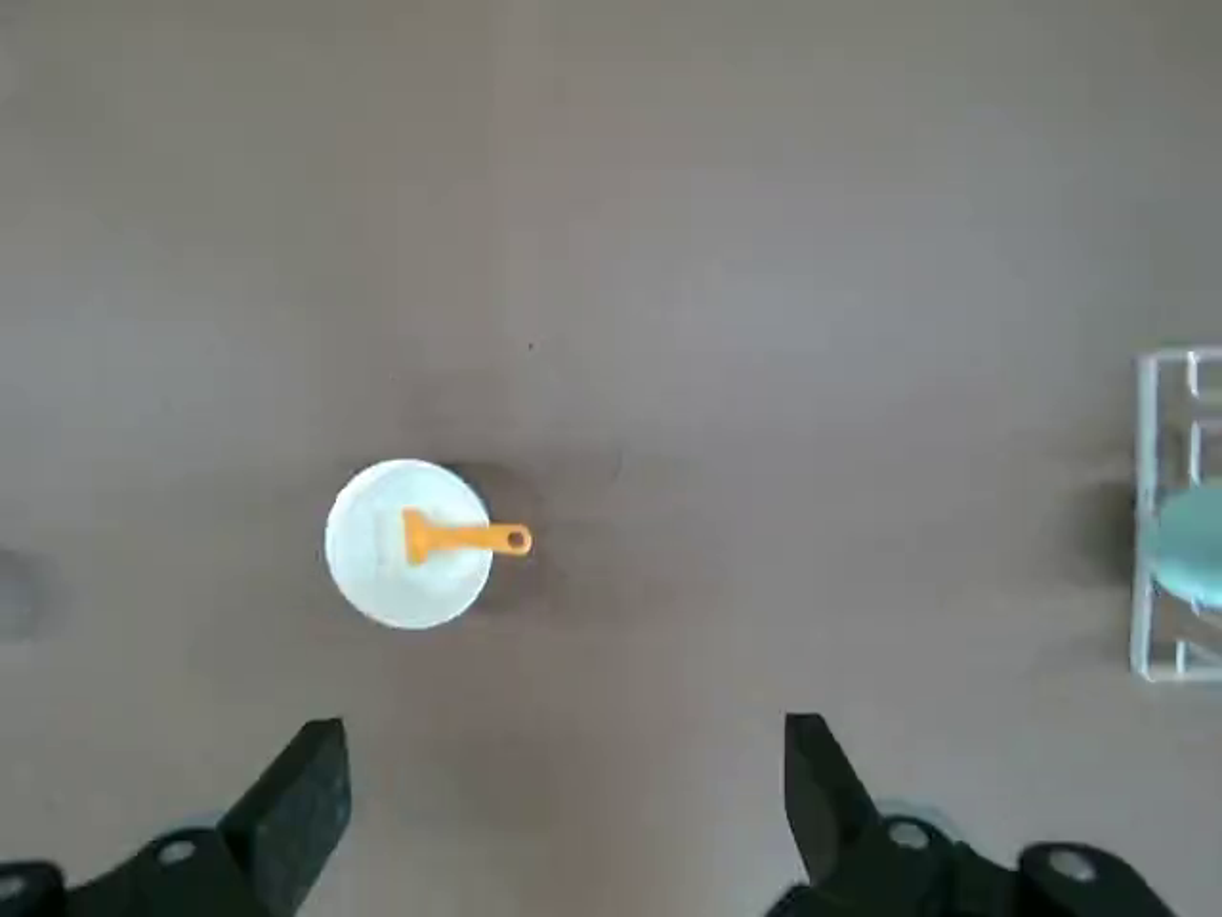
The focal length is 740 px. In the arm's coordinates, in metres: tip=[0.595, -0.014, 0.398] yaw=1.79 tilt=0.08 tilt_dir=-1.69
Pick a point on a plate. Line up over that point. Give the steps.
Plate: at (392, 554)
Going straight down, the gripper lands at: (643, 487)
Error right in the picture ≈ -0.187 m
Error up in the picture ≈ -0.049 m
Picture right, in the arm's axes = (cos(yaw), sin(yaw)) = (cos(1.79), sin(1.79)) = (-0.217, 0.976)
Picture up, in the arm's axes = (-sin(yaw), cos(yaw)) = (-0.976, -0.217)
Move = error right · picture right + error up · picture up = -0.187 · (-0.217, 0.976) + (-0.049) · (-0.976, -0.217) = (0.088, -0.172) m
New position = tip + move = (0.595, -0.014) + (0.088, -0.172) = (0.683, -0.186) m
Distance to move = √(0.088² + (-0.172)²) = 0.193 m
Lined up before the move (within 0.02 m)? 0.193 ≥ 0.02, so no
